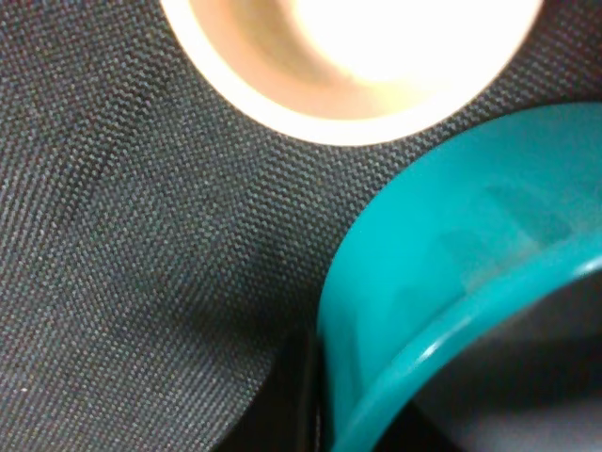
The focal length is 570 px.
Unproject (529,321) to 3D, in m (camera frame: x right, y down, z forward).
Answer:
(0.055, 0.024, 0.140)

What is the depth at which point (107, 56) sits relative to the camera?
0.123m

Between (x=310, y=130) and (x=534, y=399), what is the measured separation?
96mm

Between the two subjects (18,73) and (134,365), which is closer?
(18,73)

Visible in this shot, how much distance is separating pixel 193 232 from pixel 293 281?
0.028 m

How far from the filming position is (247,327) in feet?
0.488

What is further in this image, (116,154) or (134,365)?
(134,365)

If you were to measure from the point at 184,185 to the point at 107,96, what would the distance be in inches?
1.00

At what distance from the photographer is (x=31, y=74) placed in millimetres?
125

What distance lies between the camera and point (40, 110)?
0.128 metres

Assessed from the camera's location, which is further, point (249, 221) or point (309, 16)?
point (249, 221)

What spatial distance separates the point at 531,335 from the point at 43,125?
0.410 feet

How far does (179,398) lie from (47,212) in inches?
2.39

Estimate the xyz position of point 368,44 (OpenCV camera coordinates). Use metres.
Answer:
(0.014, -0.036, 0.117)

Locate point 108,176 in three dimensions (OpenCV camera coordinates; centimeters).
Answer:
(-4.5, -1.1, 13.4)

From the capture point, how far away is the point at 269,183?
132 mm

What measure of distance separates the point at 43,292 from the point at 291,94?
0.088 m

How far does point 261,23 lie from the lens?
11.3 centimetres

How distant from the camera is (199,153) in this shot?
13.1cm

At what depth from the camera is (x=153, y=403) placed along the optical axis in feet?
0.519

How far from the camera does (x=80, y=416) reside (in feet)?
0.528
